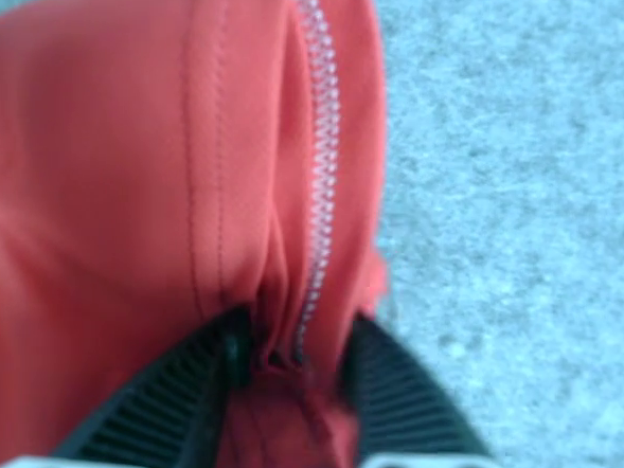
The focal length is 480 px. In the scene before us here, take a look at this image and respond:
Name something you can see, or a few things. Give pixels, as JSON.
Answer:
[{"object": "red shirt", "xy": [122, 174]}]

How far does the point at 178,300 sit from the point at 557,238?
10.5cm

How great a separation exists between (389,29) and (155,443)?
12.1 centimetres

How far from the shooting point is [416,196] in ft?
0.442

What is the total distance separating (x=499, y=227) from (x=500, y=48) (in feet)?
0.168

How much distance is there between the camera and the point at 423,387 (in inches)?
3.66

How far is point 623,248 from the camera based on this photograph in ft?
0.431

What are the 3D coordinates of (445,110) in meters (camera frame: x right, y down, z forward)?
(0.038, -0.035, 0.137)

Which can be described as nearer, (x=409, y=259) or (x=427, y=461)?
(x=427, y=461)

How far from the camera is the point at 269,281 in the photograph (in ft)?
0.404

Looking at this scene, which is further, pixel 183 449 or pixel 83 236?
pixel 83 236

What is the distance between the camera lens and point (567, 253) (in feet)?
0.431

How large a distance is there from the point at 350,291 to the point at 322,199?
0.080 ft

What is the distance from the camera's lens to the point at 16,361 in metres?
0.133

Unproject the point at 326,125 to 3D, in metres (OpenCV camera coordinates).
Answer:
(0.004, -0.028, 0.121)

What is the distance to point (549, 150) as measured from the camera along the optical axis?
13.5 cm

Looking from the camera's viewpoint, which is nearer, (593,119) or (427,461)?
(427,461)

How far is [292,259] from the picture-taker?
0.122m
